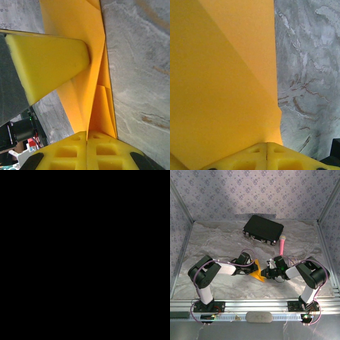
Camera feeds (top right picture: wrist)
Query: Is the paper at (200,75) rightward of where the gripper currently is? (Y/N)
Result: N
